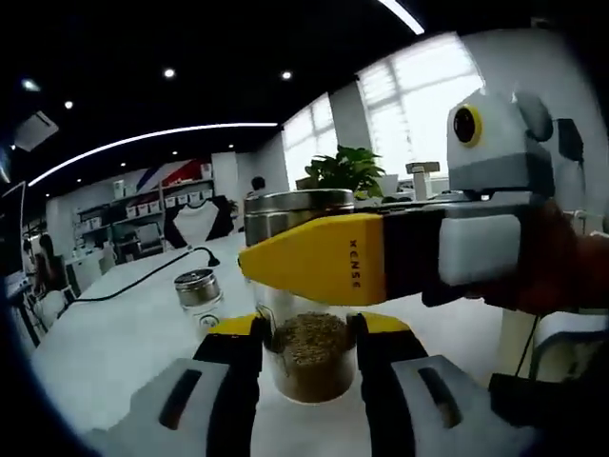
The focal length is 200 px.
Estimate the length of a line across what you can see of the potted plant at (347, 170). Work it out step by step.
Actual span ≈ 36.3 cm
Opposite edges: (309, 164), (381, 177)
Apparent span = √((381 - 309)² + (177 - 164)²) = 73 px
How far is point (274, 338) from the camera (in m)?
0.09
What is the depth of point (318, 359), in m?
0.08
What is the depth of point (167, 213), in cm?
104.7
